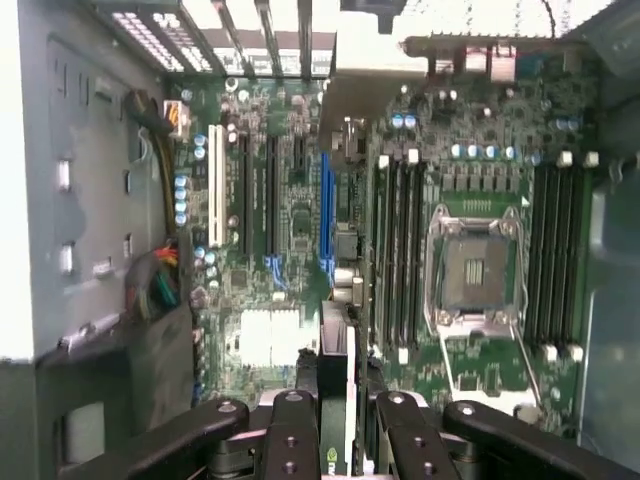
1. is the motherboard at (x=290, y=199) behind the gpu at (x=334, y=351) depth-wise
Yes or no?
Yes
2. How far do you reckon the motherboard at (x=290, y=199) is from the gpu at (x=334, y=351)? Tell me briefly.
Close to 18.8 centimeters.
3. From the camera's point of view, which is nearer: the spot at pixel (x=34, y=99) or the spot at pixel (x=316, y=137)? Tell me briefly.
That's the spot at pixel (x=34, y=99).
